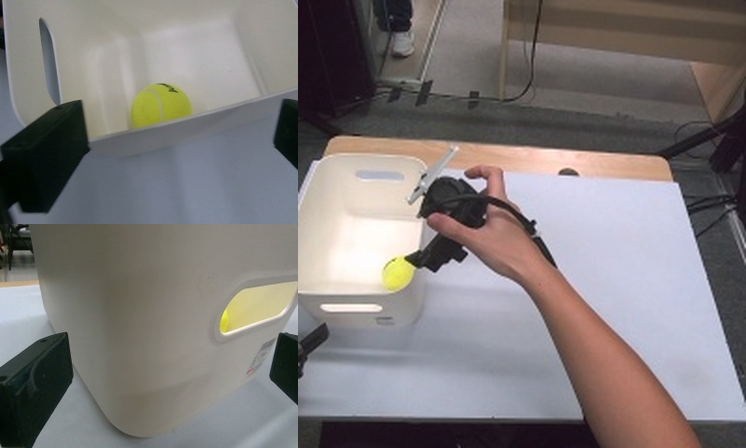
- Compute the norm of the vector from the spot at pixel (236,175) to the spot at pixel (201,19). I need it in centimeters. Roughly is fine. Number only.
= 22
- Find the depth of the spot at pixel (52,35). I need it in centimeters. Roughly is fine. Number only.
= 20
- What's the camera's distance to the spot at pixel (177,67)? I need it in centimeters. Roughly is fine. Number only.
= 28
